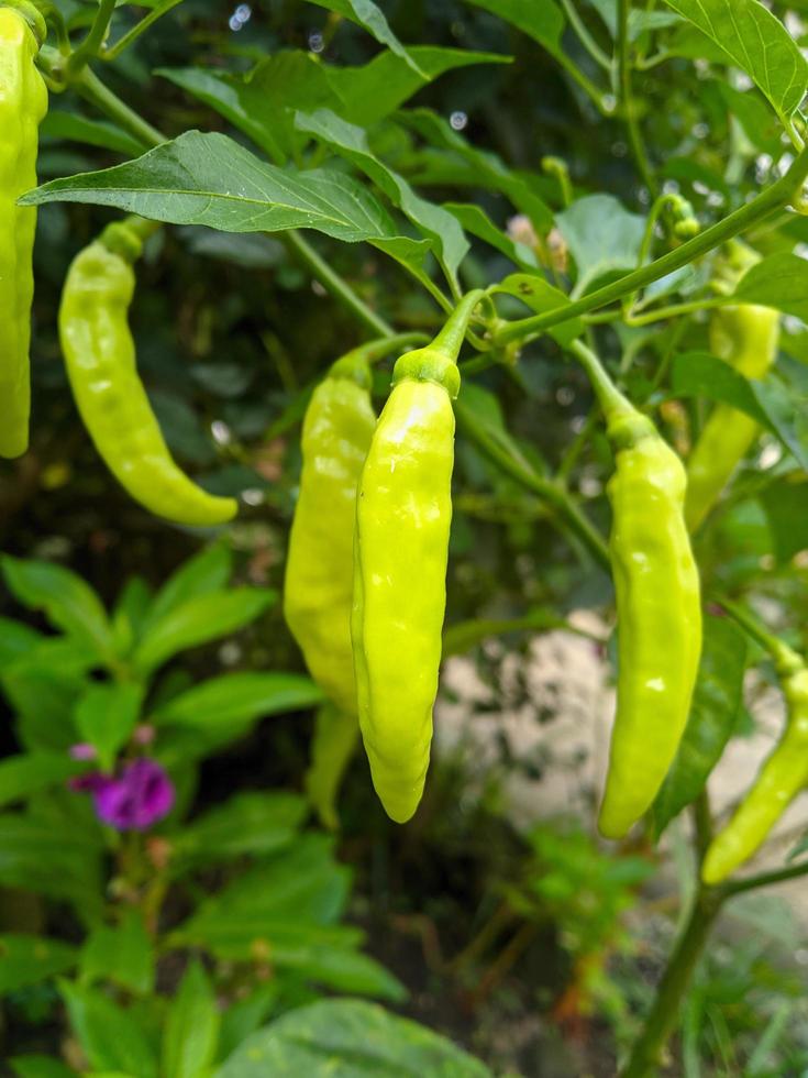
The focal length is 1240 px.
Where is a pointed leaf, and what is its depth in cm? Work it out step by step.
Location: (224, 190)
Edges: (23, 197), (389, 217)
Span in the image = √((389 − 23)² + (217 − 197)²) = 367 px
Physical span ≈ 6.0 cm
Distance = focal length × physical span ÷ span in the image = 1240 × 6.0 ÷ 367 = 20.3 cm
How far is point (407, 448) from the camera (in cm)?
20.8
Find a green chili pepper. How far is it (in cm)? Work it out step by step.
Location: (404, 565)
Edges: (390, 816), (469, 293)
Span in the image = √((469 − 390)² + (816 − 293)²) = 529 px
Physical span ≈ 8.9 cm
Distance = focal length × physical span ÷ span in the image = 1240 × 8.9 ÷ 529 = 20.9 cm
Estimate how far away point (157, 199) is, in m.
0.200
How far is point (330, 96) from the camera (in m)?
0.274
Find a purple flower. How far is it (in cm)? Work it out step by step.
Location: (130, 794)
Edges: (74, 789), (173, 794)
Span in the image = √((173 − 74)² + (794 − 789)²) = 99 px
Physical span ≈ 4.2 cm
Distance = focal length × physical span ÷ span in the image = 1240 × 4.2 ÷ 99 = 52.6 cm
